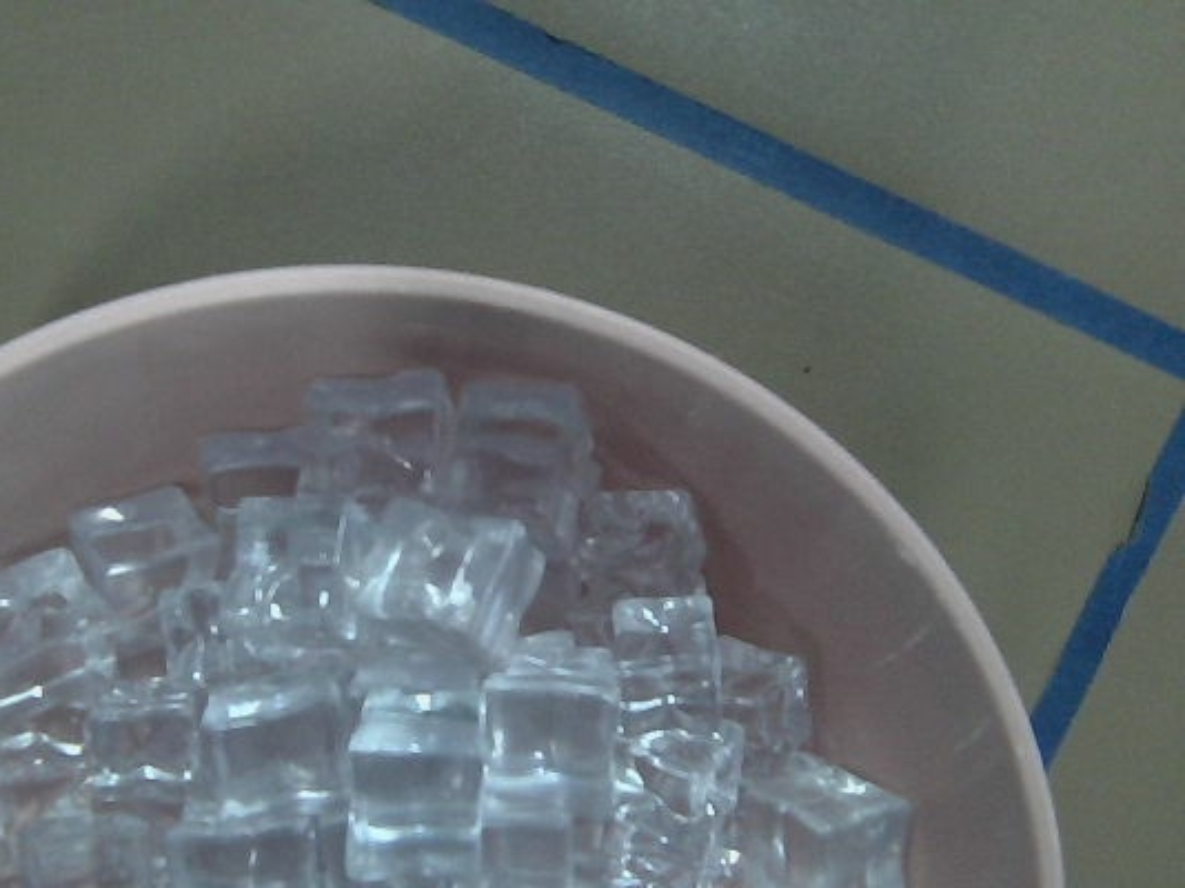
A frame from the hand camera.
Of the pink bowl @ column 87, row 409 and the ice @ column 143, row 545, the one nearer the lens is the pink bowl.
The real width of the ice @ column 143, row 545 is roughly 0.9 inches.
